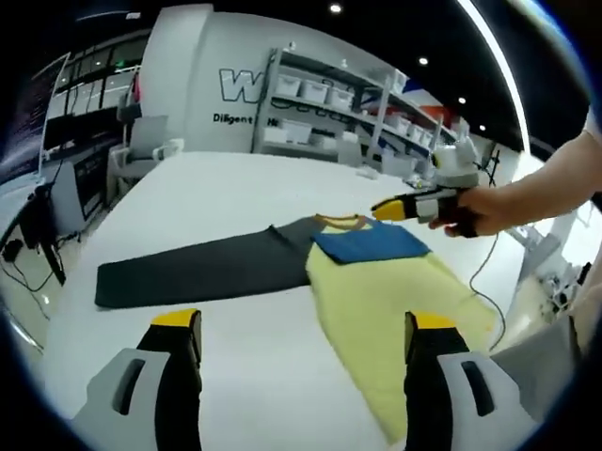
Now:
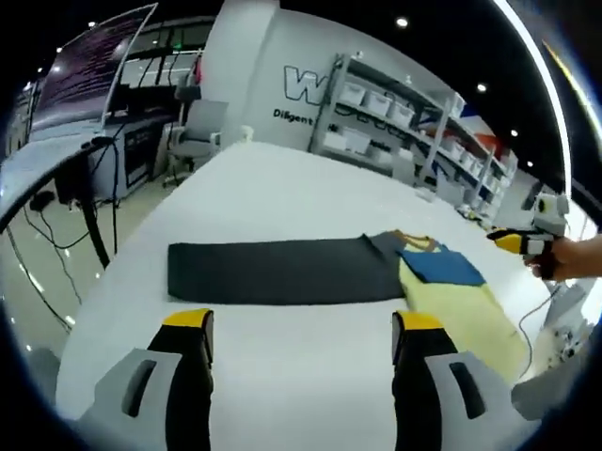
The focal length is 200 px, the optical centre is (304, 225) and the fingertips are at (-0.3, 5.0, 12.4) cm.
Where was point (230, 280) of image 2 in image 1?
[143, 287]
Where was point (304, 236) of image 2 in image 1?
[220, 235]
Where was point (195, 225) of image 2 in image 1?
[125, 244]
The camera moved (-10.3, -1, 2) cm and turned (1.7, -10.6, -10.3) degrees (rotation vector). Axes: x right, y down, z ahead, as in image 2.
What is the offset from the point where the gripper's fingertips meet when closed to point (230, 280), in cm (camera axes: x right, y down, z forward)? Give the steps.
In image 1: (143, 287)
Lens distortion: too large to triangulate
Depth by eye ≈ 20.5 cm
Right of the camera ≈ -8.2 cm
Down from the camera ≈ 6.1 cm
Offset = (right, down, depth) − fingertips = (-8.2, 6.1, 20.5) − (-0.3, 5.0, 12.4) = (-7.9, 1.1, 8.1) cm
If I closed now, would that point be between the fingertips? no
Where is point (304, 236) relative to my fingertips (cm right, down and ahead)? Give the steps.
In image 1: (220, 235)
Lens distortion: too large to triangulate
Depth by eye ≈ 32.5 cm
Right of the camera = (x − centre x) × depth / focal length = (304 − 304) × 32.5 / 200 = 0.0 cm
Down from the camera = (y − centre y) × depth / focal length = (236 − 225) × 32.5 / 200 = 1.8 cm
Offset = (right, down, depth) − fingertips = (0.0, 1.8, 32.5) − (-0.3, 5.0, 12.4) = (0.3, -3.2, 20.1) cm
If I closed now, would that point be between the fingertips? no
